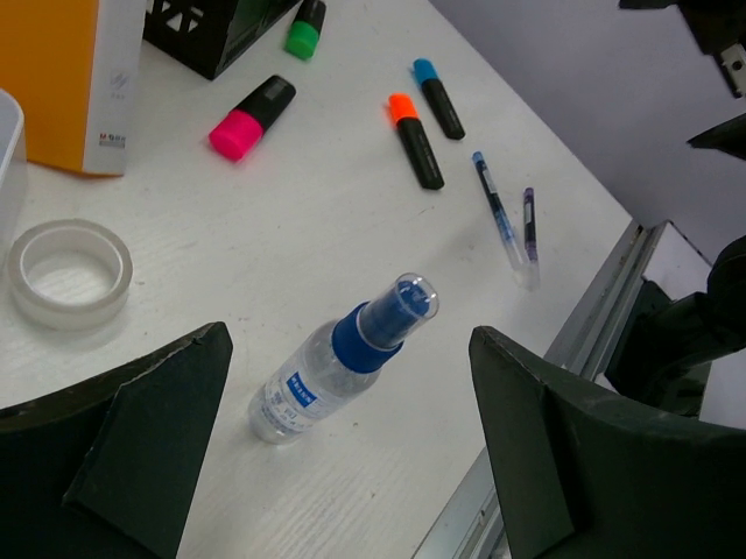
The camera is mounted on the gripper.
Input: Should the tape roll go down or up in the frame in order to reach the bottle?
Output: Down.
Input: Could you check if the tape roll is to the left or right of the bottle in this image?
Output: Left.
Input: i'm wondering: would 4 centimeters forward take the fingertips past the tape roll?
Output: No.
